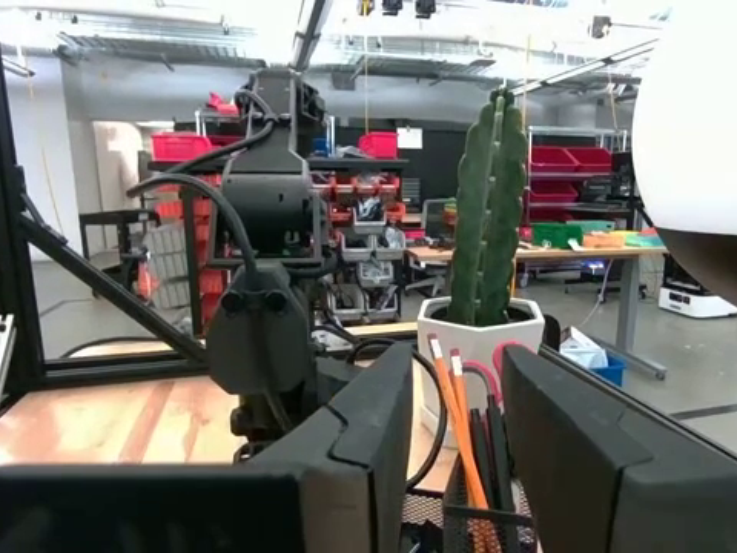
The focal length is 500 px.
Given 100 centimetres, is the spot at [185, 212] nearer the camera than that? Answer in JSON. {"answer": false}
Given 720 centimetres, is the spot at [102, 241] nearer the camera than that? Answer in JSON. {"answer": true}
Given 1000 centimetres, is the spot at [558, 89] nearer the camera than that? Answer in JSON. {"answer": true}
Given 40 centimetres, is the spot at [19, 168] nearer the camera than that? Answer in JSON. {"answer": false}
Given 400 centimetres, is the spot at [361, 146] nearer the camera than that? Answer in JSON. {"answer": true}
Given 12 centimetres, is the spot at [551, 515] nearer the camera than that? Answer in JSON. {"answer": true}
